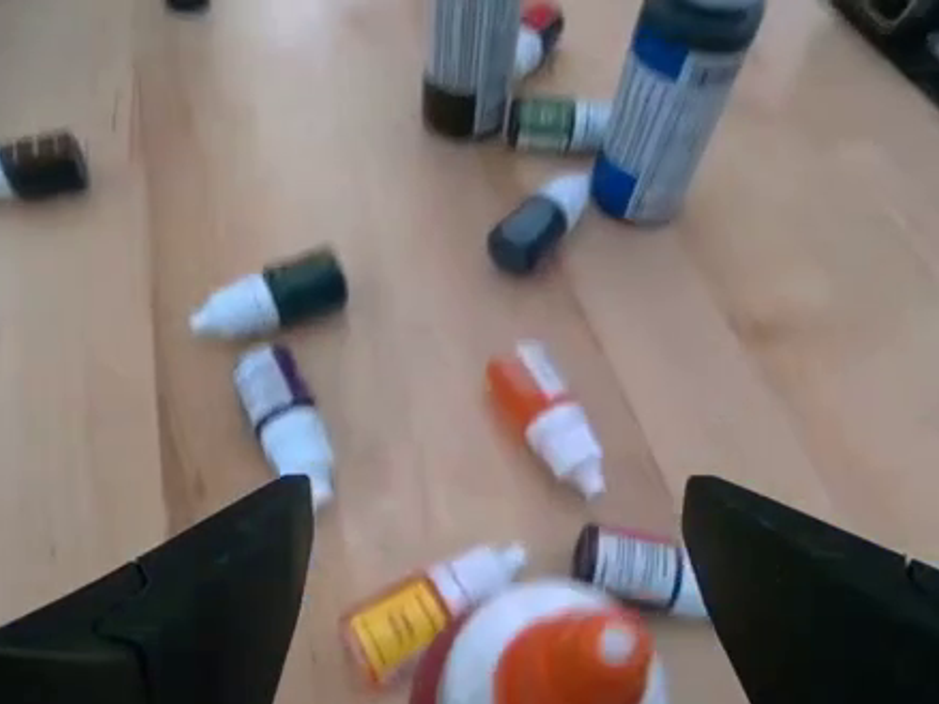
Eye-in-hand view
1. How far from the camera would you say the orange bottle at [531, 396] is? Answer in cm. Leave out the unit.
19.6
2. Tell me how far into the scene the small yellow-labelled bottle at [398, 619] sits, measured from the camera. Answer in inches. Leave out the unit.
6.3
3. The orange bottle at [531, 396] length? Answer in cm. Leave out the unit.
4.7
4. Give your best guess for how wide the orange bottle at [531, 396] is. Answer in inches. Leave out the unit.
0.7
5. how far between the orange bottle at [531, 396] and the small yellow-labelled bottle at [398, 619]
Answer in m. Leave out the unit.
0.072
